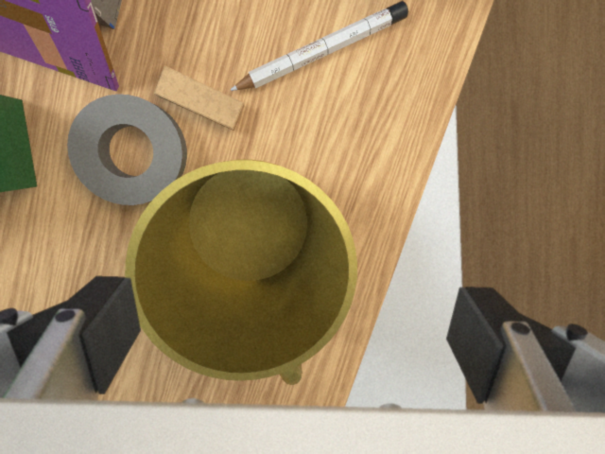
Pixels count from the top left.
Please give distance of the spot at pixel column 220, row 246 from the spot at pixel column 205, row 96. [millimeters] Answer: Approx. 98 mm
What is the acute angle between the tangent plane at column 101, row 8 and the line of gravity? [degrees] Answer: Approx. 0°
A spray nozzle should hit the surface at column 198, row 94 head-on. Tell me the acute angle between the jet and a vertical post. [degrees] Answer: Approx. 0°
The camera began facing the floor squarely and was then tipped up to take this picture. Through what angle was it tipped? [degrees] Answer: Approx. 13°
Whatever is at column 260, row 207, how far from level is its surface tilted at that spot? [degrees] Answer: Approx. 0°
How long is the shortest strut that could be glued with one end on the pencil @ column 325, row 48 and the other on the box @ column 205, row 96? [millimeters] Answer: Approx. 4 mm
